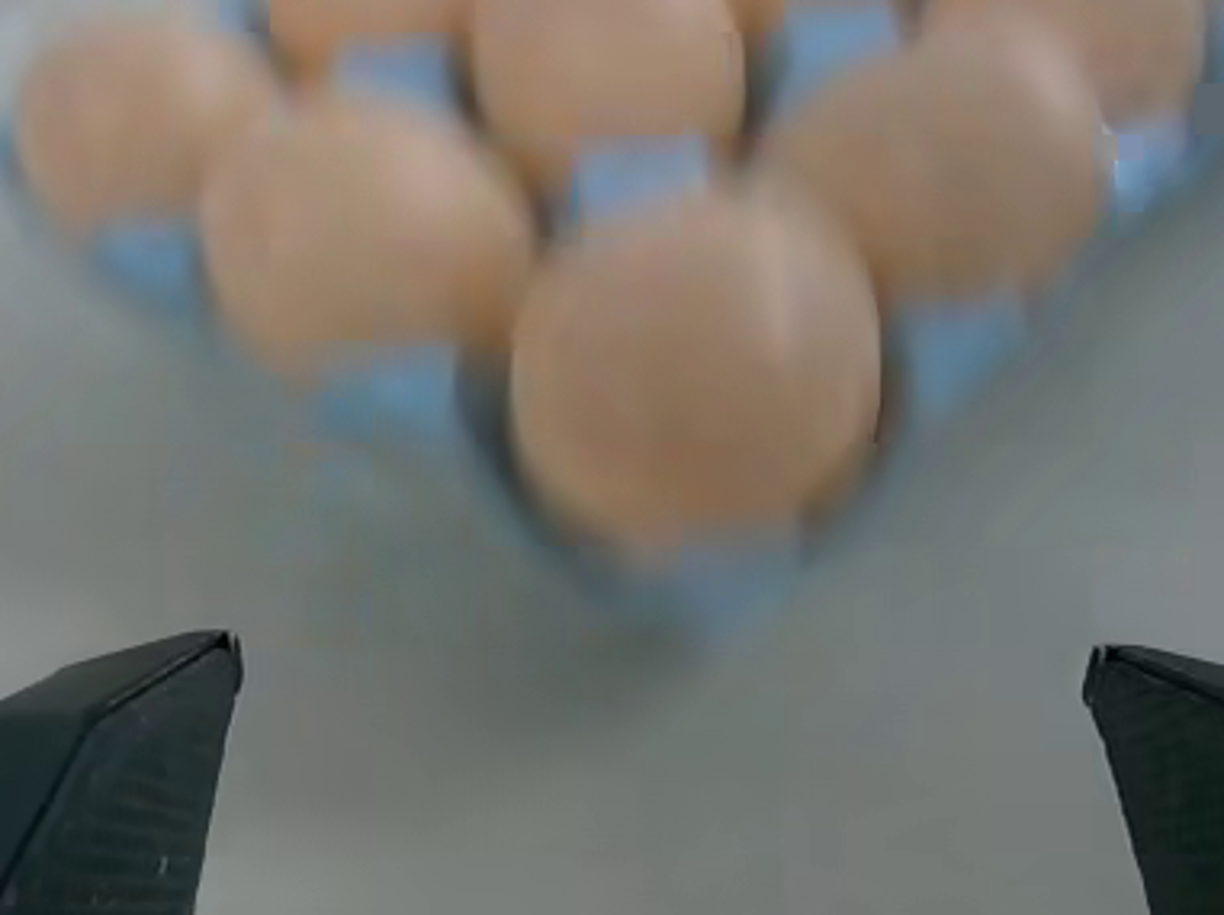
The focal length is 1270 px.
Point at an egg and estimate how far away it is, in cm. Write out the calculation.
Position in the image: (695, 341)
Endpoints: (509, 417), (877, 327)
Size in pixels = sqrt((877 - 509)^2 + (417 - 327)^2) = 379 px
True size: about 4.3 cm
Depth = focal length * true size / size in pixels = 1270 * 4.3 / 379 = 14.4 cm
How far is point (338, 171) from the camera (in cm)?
15.4
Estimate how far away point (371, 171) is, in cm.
15.4
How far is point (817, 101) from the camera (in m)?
0.162
